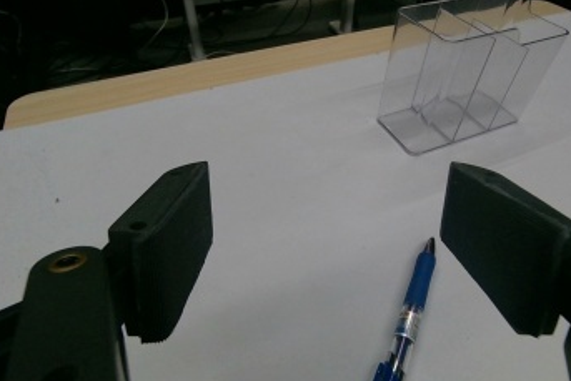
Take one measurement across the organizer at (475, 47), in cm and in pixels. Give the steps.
Physical size ≈ 13.7 cm
Opposite edges: (384, 85), (554, 54)
Size in the image = sqrt((554 - 384)^2 + (85 - 54)^2) = 173 px
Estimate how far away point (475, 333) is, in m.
0.203
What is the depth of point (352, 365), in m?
0.192
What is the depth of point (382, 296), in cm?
21.8
